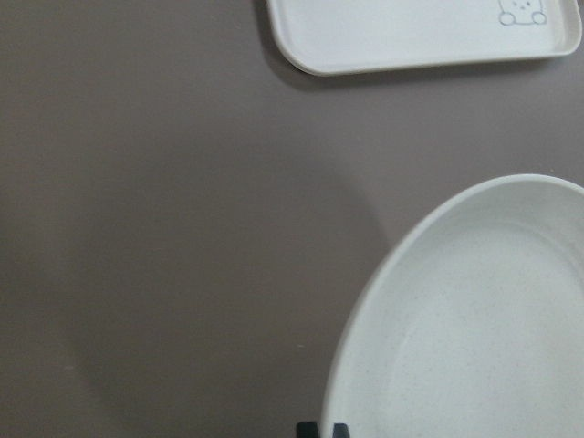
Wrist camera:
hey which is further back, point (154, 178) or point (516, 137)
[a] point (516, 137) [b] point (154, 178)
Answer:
a
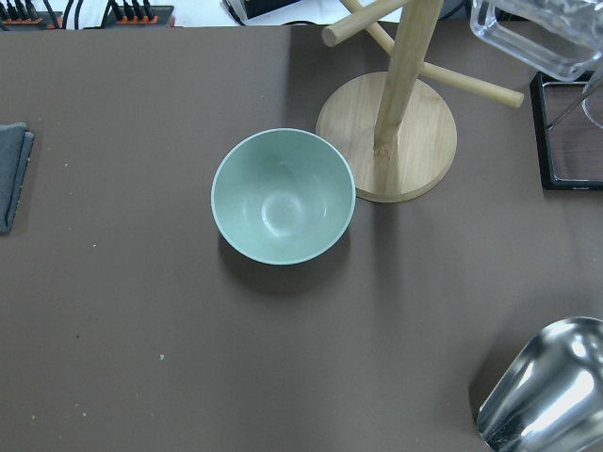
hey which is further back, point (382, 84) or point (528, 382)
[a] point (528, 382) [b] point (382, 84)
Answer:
b
